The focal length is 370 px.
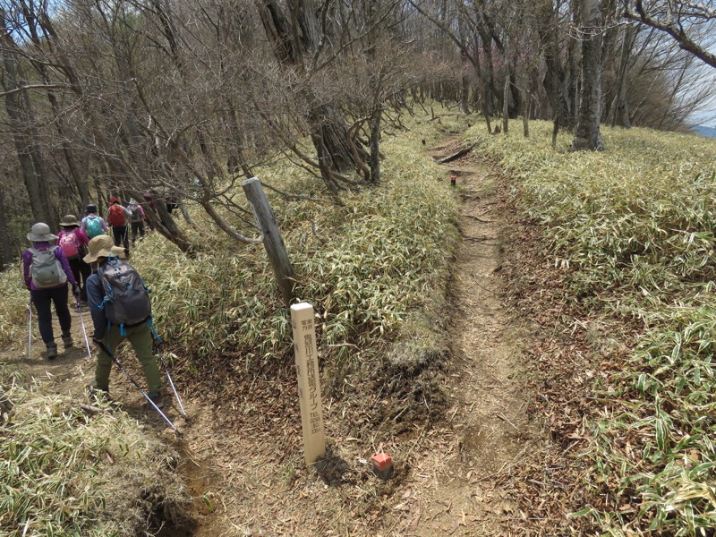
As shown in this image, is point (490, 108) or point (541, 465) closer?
point (541, 465)

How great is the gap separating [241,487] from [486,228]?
617 cm

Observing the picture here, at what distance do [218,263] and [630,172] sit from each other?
7044 mm

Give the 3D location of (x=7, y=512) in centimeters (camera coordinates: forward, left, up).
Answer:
(247, 231, -161)

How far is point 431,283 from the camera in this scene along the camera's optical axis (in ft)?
17.6

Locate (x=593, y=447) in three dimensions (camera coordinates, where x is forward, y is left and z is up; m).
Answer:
(2.84, -1.79, -1.36)

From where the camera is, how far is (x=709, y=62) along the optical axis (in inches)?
203

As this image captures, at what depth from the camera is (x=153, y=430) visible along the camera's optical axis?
4.21m

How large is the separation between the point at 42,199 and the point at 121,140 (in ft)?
30.6

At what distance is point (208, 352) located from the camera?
5.12 metres

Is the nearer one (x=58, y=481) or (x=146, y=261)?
(x=58, y=481)

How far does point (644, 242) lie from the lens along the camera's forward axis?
14.7ft

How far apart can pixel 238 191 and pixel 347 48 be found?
514cm

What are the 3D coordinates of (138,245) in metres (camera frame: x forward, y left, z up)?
(8.95, 5.25, 0.55)

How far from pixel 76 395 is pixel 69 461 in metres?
2.13

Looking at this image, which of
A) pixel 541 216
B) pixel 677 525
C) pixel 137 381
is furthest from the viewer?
pixel 541 216

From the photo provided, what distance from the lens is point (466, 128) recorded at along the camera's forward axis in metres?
20.1

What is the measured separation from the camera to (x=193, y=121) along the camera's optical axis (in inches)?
244

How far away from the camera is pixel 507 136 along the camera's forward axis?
13.1 m

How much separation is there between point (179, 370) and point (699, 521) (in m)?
5.32

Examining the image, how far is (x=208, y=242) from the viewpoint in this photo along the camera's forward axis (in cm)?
752

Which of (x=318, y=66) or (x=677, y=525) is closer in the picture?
(x=677, y=525)

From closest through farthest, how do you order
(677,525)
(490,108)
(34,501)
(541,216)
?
(677,525)
(34,501)
(541,216)
(490,108)
